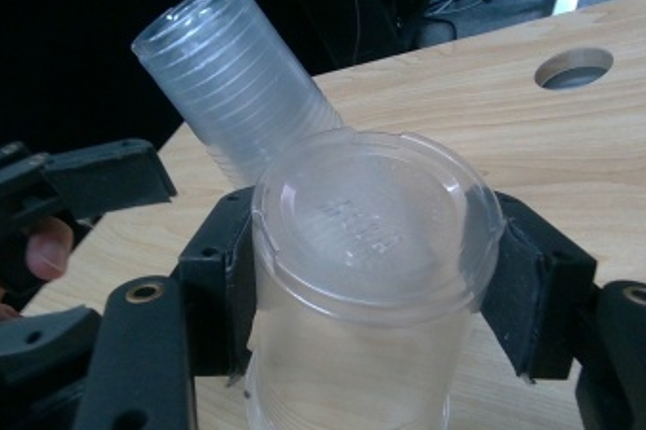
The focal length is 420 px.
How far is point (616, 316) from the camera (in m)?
0.06
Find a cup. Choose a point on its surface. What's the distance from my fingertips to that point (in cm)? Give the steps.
Where the fingertips would meet: pixel (357, 224), depth ≈ 11.2 cm
Cup: pixel (379, 222), depth ≈ 8.8 cm
Ahead = object depth - fingertip depth = 8.8 - 11.2 = -2.4 cm
Right of the fingertips ≈ 0.3 cm
Down from the fingertips ≈ -0.2 cm
Total distance = √(ahead² + right² + down²) = √((-2.4)² + 0.3² + (-0.2)²) = 2.4 cm
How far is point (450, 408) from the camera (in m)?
0.19
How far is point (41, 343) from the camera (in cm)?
6.8
